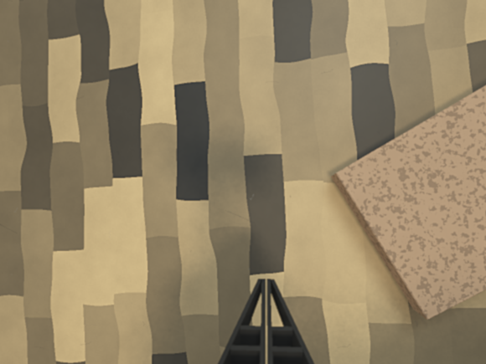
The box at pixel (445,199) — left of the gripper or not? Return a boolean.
False
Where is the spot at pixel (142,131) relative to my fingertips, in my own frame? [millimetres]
left by 118 / up by 35 / forward by 158
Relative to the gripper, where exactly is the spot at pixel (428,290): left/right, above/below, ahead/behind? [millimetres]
right by 122 / down by 58 / forward by 61
